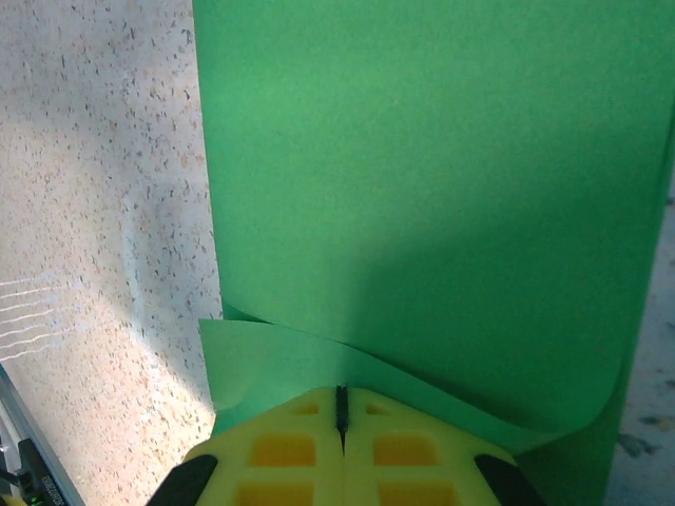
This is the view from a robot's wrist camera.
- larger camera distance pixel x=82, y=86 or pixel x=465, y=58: Pixel x=82, y=86
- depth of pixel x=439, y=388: 8 cm
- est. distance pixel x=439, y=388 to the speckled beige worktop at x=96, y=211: 17 cm
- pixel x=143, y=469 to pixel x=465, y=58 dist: 23 cm
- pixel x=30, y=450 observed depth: 42 cm
